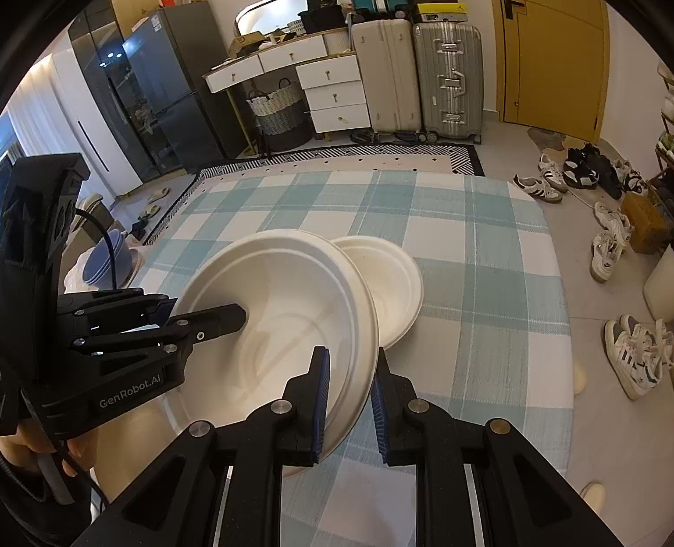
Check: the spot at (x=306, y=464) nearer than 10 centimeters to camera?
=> yes
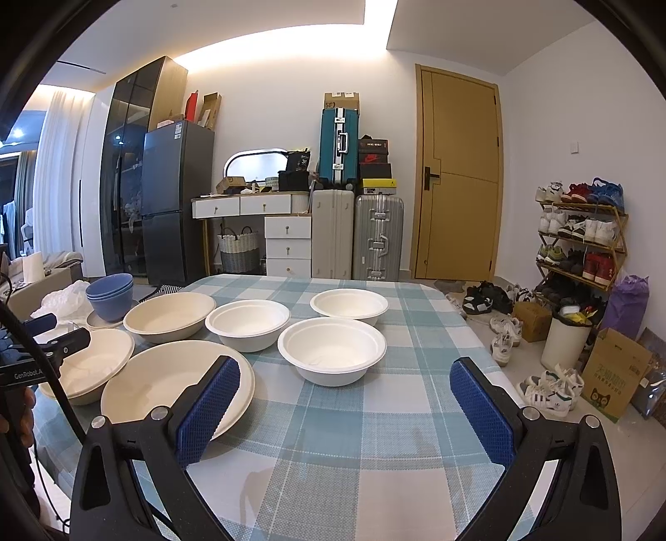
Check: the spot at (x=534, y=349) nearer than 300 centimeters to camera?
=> yes
